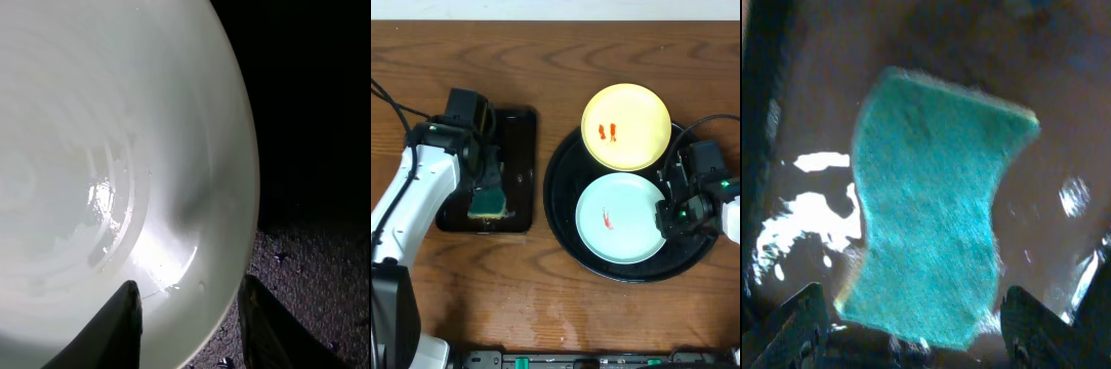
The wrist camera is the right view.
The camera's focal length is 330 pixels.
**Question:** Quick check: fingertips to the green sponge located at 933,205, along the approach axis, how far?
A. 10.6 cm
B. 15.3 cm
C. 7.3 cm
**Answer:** C.

